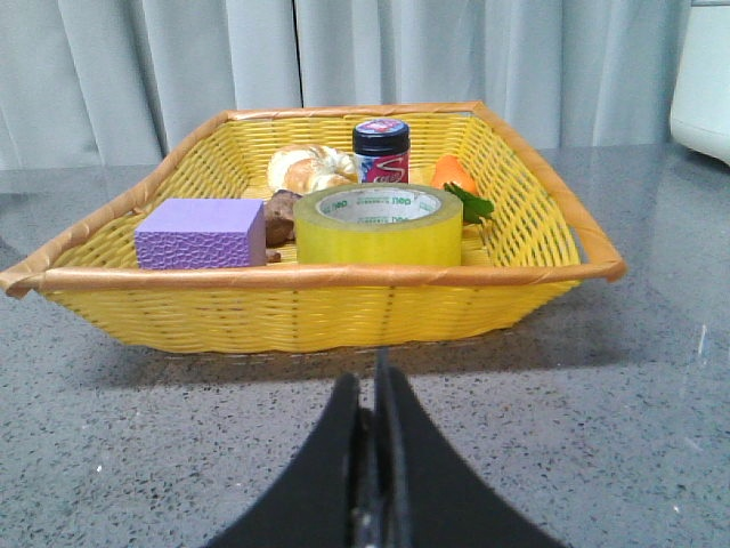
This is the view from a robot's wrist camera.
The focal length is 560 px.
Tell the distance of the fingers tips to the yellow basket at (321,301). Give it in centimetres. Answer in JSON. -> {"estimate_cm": 15.4}
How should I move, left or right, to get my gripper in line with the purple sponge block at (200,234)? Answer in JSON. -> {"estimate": "left"}
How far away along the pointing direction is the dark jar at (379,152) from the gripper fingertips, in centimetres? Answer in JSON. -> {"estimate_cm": 35.4}
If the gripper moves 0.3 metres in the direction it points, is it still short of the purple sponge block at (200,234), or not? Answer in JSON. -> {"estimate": false}
